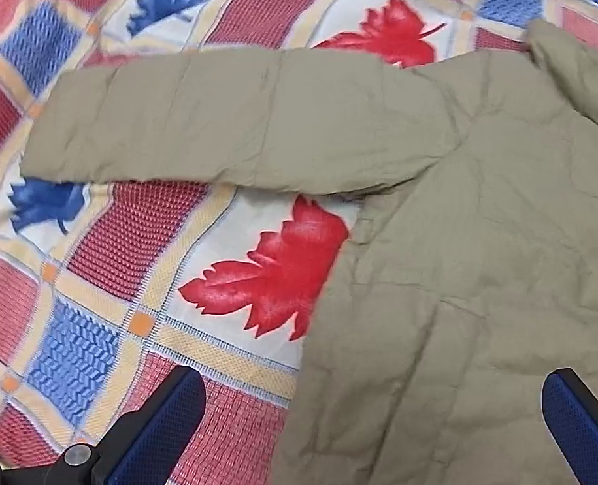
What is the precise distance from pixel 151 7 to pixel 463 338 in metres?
0.518

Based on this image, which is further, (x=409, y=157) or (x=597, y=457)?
(x=409, y=157)

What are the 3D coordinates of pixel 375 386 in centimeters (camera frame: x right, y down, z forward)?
(4.9, 9.7, 25.7)

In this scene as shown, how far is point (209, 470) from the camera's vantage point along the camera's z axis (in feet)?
0.865

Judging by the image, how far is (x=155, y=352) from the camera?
0.301m

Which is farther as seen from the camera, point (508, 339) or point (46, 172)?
point (46, 172)

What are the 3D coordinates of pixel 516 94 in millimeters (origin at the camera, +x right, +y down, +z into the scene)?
(215, -154, 348)

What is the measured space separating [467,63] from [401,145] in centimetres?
14.2

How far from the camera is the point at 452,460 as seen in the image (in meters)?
0.233

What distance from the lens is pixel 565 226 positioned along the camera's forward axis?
0.301m

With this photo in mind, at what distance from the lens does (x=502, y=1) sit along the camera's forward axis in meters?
0.433

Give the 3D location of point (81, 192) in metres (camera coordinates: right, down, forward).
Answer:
(-0.227, -0.052, 0.373)

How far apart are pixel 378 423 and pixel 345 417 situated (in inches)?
0.89

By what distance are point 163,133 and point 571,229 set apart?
382 mm

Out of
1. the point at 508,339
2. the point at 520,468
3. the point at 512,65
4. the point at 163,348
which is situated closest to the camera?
the point at 520,468

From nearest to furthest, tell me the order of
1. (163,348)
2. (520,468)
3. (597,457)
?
(597,457) → (520,468) → (163,348)

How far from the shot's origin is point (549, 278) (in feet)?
0.928

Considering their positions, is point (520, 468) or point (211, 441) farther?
point (211, 441)

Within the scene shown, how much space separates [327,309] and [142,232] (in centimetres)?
18.7

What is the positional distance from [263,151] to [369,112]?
0.099 metres

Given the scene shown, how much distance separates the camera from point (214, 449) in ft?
0.898

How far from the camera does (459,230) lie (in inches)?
11.89

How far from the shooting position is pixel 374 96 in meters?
0.345
